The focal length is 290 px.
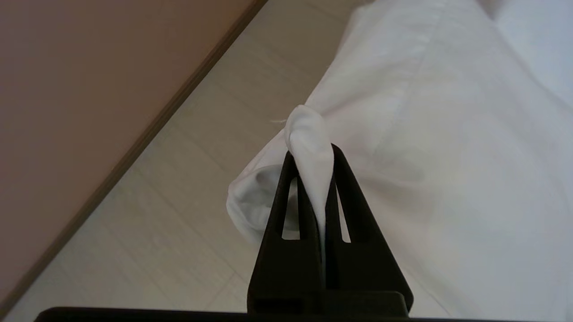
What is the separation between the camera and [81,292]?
91.7 cm

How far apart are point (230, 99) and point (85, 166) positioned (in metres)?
0.457

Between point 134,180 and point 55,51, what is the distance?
0.461 metres

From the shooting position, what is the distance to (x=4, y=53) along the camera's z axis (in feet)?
1.723

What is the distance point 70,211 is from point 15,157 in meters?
0.285

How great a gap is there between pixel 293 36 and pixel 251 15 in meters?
0.163

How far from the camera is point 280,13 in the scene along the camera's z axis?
94.1 cm

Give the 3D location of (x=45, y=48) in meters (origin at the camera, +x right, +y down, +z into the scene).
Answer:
(-0.479, -0.231, 0.567)

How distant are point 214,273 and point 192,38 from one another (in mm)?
673

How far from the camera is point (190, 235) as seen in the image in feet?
2.836

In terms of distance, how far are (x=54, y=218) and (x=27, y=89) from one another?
43.5cm

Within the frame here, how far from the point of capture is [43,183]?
74.0 cm

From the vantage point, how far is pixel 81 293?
3.005ft

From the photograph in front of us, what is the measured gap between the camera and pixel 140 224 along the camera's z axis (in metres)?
0.912

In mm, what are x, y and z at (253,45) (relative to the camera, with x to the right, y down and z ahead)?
(-112, -391, 941)

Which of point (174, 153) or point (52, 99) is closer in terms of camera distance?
point (52, 99)

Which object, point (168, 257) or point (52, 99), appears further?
point (168, 257)

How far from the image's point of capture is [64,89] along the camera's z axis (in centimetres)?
64.0

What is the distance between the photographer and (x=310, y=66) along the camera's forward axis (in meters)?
0.880

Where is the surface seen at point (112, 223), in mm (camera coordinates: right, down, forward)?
(-571, 190, 938)
